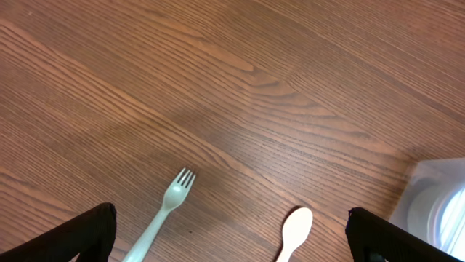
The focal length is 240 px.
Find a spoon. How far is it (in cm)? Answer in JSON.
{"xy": [298, 223], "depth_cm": 30.2}
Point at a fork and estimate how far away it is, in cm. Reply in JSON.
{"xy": [178, 189], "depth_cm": 30.0}
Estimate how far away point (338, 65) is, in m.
0.334
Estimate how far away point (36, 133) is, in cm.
30.7
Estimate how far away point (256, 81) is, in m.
0.326
